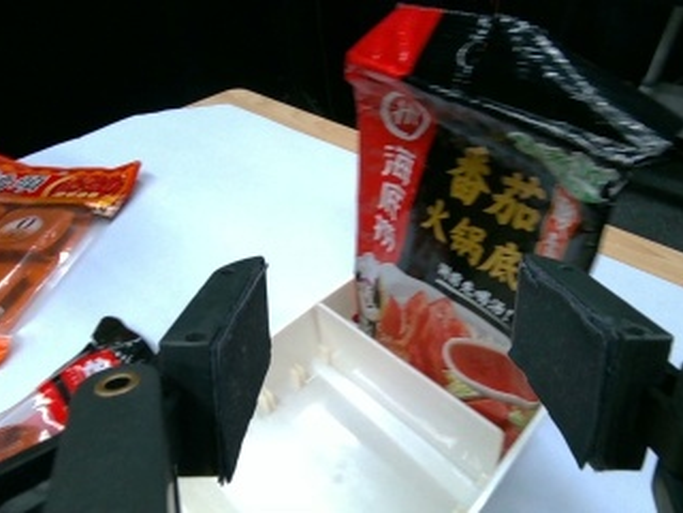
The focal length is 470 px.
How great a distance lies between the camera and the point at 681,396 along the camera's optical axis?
0.06 meters

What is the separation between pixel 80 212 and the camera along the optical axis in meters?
0.44

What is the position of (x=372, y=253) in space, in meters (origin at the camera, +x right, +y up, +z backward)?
(0.018, 0.002, -0.273)

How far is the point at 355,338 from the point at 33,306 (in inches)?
10.53

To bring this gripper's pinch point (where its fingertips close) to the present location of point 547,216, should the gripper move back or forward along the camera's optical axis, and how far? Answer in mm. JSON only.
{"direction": "forward", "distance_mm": 56}

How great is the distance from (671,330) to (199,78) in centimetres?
143.2

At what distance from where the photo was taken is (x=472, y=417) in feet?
0.71

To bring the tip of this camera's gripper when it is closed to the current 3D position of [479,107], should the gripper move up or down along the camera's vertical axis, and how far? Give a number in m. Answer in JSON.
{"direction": "up", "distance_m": 0.058}

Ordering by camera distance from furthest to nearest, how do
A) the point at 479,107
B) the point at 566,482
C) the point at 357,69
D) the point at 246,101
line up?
1. the point at 246,101
2. the point at 566,482
3. the point at 357,69
4. the point at 479,107

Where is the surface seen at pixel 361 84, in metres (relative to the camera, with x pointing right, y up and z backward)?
(0.010, 0.082, -0.221)

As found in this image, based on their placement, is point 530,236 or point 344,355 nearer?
point 530,236

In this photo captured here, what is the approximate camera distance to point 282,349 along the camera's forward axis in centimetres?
27.8

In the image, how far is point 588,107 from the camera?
13.2 centimetres

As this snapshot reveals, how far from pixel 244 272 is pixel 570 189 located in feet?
0.35

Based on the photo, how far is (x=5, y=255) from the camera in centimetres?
38.5

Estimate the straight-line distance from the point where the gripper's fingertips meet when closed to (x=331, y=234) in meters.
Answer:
0.31

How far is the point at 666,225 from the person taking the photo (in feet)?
4.88

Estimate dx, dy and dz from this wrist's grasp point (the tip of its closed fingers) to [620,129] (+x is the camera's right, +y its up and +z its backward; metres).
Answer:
(0.065, 0.041, -0.013)

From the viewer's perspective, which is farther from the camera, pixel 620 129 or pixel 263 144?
pixel 263 144

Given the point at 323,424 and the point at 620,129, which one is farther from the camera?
the point at 323,424

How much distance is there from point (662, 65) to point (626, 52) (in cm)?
38.4

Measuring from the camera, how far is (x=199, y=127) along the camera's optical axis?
1.967 ft

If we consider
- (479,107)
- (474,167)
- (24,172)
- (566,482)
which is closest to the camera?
(479,107)

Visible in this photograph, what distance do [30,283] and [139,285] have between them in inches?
3.34

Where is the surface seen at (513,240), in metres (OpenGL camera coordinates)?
(0.069, 0.006, -0.184)

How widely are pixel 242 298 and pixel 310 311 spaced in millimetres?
201

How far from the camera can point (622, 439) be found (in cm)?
7.1
